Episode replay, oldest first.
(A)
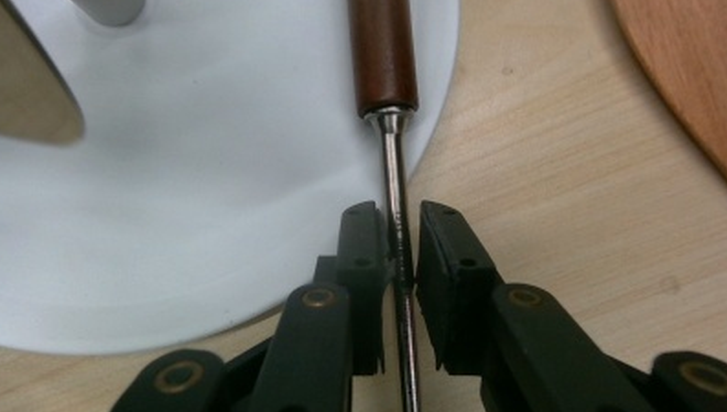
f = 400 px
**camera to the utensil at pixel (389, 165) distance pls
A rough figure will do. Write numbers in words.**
nine centimetres

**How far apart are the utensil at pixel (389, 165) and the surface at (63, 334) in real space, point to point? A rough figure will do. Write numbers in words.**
ten centimetres

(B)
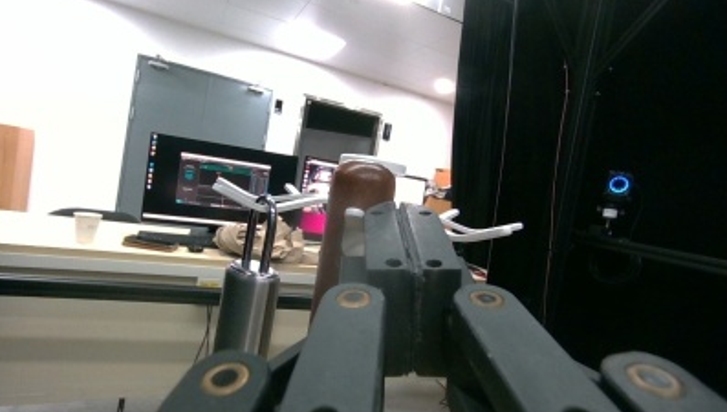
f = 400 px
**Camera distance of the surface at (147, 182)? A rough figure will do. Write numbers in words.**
one hundred fifty-six centimetres

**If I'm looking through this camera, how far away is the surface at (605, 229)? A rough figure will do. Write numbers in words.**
one hundred twenty-nine centimetres

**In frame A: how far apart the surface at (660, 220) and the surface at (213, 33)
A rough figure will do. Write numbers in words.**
fifteen centimetres

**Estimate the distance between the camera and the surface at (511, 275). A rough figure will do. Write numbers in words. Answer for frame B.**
one hundred thirty-seven centimetres

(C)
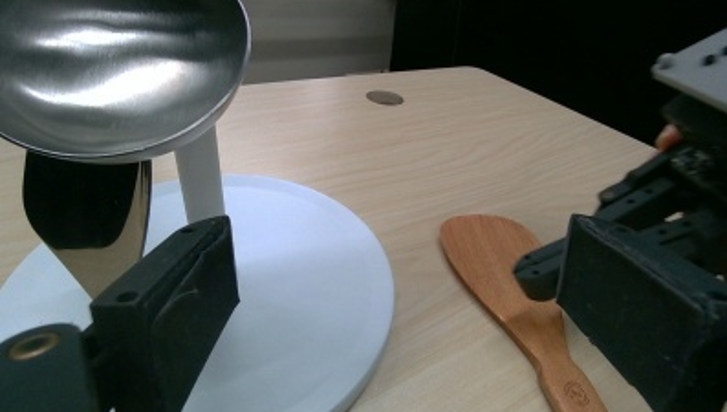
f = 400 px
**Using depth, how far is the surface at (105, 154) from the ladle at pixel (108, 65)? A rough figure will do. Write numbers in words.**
four centimetres

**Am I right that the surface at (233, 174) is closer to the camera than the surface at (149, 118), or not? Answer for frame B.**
yes

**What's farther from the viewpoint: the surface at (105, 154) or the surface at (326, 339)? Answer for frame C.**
the surface at (326, 339)

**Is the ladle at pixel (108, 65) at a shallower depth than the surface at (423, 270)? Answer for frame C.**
yes

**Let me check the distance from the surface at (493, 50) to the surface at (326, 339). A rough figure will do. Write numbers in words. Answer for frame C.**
one hundred forty-three centimetres

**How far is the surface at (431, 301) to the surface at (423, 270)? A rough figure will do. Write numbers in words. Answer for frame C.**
three centimetres

